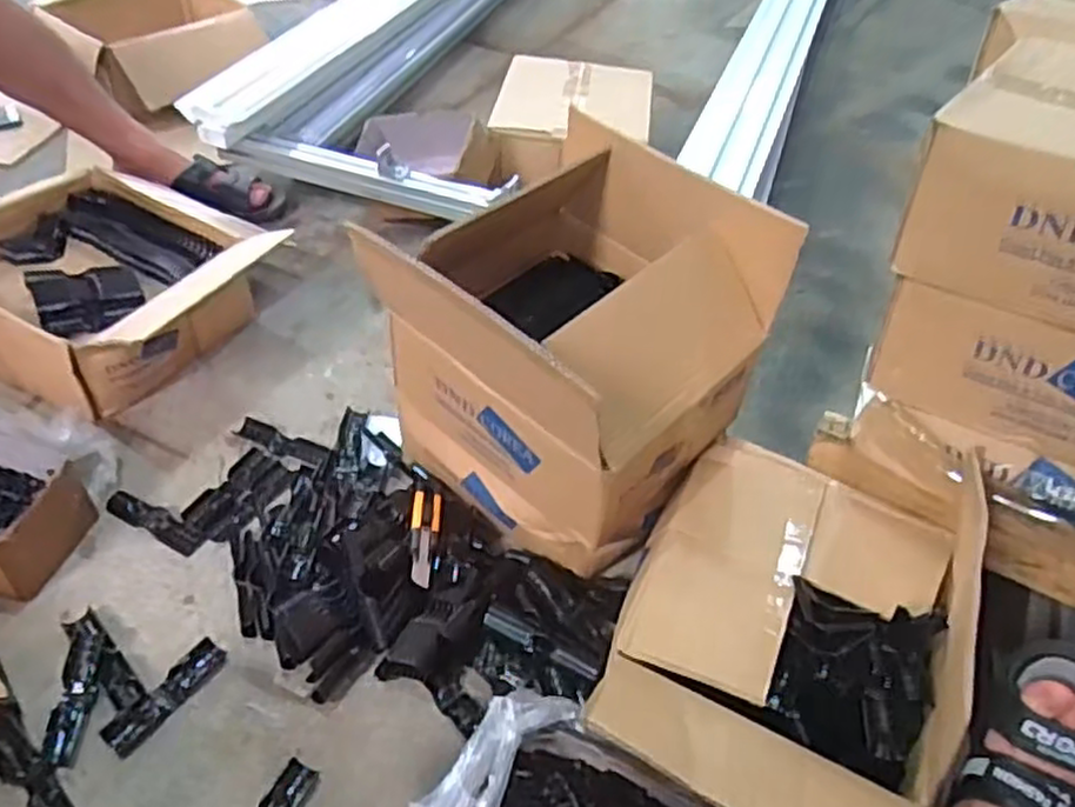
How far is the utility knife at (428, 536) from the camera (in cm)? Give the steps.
Opposite edges: (427, 475), (420, 588)
True size across the view: about 12.9 cm
Size in the image = sqrt((427 - 420)^2 + (588 - 475)^2) = 113 px
Focal length: about 840 px
Depth = focal length * true size / size in the image = 840 * 12.9 / 113 = 95.9 cm
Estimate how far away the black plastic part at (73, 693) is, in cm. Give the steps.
Opposite edges: (89, 612), (59, 769)
True size across the view: about 15.9 cm
Size in the image = sqrt((89 - 59)^2 + (769 - 612)^2) = 160 px
Depth = focal length * true size / size in the image = 840 * 15.9 / 160 = 83.5 cm
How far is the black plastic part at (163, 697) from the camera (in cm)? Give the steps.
Opposite edges: (109, 747), (219, 647)
True size across the view: about 14.8 cm
Size in the image = sqrt((219 - 109)^2 + (747 - 647)^2) = 149 px
Depth = focal length * true size / size in the image = 840 * 14.8 / 149 = 83.4 cm
